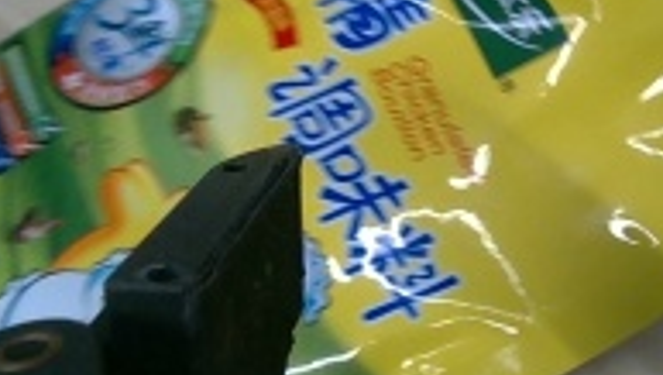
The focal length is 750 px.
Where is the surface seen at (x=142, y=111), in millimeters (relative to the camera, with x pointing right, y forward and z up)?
(-41, 175, 17)

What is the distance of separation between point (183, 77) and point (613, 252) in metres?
0.10

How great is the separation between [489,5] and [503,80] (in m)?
0.02

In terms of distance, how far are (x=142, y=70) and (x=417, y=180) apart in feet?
0.23

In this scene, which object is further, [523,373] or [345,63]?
[345,63]

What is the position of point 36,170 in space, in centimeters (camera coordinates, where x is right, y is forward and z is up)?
(-6.5, 18.2, 0.4)

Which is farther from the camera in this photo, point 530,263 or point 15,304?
point 15,304

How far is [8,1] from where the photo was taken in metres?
0.23

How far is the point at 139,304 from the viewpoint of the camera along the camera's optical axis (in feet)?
0.23

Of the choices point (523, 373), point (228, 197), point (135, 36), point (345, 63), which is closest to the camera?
point (228, 197)

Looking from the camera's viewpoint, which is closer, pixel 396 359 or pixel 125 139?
pixel 396 359

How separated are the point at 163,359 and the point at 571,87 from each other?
107 mm

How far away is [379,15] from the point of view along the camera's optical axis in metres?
0.16

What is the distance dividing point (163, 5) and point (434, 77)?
0.232 ft

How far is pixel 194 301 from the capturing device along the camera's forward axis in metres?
0.07

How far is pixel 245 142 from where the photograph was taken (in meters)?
0.16

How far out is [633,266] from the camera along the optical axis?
13.5cm

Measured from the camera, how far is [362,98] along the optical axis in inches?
6.26

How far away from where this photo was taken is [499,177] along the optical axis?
0.15m

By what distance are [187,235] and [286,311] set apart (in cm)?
2.1

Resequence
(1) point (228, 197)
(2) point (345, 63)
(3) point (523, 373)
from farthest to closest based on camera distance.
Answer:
(2) point (345, 63)
(3) point (523, 373)
(1) point (228, 197)

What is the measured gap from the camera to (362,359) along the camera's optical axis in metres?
0.15

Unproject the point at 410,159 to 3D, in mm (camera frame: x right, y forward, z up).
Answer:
(17, 155, 6)
